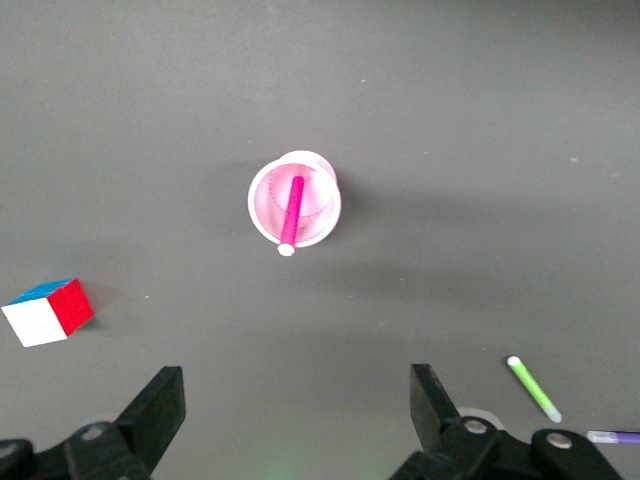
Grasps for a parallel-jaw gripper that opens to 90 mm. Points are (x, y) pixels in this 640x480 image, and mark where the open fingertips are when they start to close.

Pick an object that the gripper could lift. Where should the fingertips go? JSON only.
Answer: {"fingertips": [[268, 232], [311, 228]]}

